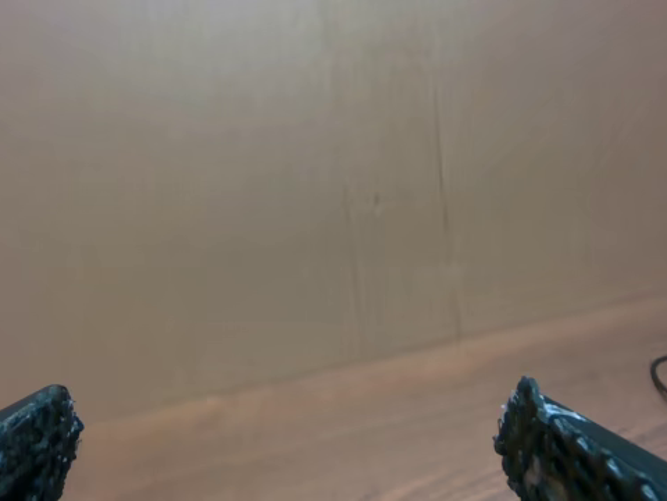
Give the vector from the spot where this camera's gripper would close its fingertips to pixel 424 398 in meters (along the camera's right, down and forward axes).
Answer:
(0.118, 0.146, 0.464)

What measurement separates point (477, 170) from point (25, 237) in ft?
2.063

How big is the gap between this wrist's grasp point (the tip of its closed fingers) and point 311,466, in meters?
0.413

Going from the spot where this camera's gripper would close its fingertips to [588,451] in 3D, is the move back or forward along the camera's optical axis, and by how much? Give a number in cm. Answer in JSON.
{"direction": "back", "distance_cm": 2.0}

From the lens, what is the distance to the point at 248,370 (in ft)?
2.119

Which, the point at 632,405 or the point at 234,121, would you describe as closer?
the point at 632,405

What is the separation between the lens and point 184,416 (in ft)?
1.948

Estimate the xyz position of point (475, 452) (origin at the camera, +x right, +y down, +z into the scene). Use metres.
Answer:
(0.139, 0.199, 0.454)

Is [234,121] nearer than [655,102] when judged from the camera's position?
Yes

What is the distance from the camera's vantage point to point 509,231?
69.4cm

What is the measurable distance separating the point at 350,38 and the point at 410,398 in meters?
0.473

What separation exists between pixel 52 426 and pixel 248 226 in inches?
21.31

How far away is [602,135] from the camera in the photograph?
0.697 m

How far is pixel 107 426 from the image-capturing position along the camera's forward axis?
59.3 cm

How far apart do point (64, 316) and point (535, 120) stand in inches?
28.28

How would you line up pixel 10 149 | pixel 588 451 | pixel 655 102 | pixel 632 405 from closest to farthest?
pixel 588 451, pixel 632 405, pixel 10 149, pixel 655 102

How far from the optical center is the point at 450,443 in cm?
47.2

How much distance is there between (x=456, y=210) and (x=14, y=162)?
0.603 metres

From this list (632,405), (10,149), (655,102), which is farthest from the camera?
(655,102)

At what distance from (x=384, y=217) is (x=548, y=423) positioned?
0.574 metres

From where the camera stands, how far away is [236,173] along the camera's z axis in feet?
1.977

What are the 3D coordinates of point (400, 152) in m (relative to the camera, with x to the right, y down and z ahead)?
(0.093, -0.137, 0.644)

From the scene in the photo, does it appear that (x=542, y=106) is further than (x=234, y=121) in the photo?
Yes

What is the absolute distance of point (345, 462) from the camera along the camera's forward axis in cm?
46.4

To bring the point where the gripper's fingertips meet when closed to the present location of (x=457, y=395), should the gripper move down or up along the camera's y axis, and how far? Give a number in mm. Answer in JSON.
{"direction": "down", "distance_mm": 141}

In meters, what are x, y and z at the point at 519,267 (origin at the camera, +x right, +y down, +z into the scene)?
(0.279, 0.026, 0.705)

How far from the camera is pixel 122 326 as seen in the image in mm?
601
